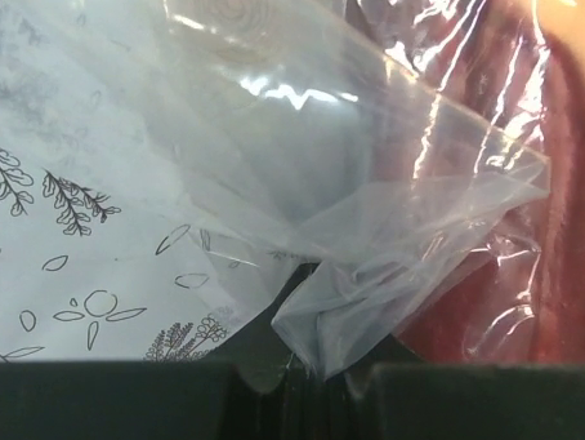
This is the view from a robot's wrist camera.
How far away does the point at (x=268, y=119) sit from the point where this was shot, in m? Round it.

0.12

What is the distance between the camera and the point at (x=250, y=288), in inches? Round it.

6

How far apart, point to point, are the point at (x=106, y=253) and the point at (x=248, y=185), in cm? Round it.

4

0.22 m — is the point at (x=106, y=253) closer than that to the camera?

Yes.

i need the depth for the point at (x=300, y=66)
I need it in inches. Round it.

4

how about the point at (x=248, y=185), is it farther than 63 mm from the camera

Yes.

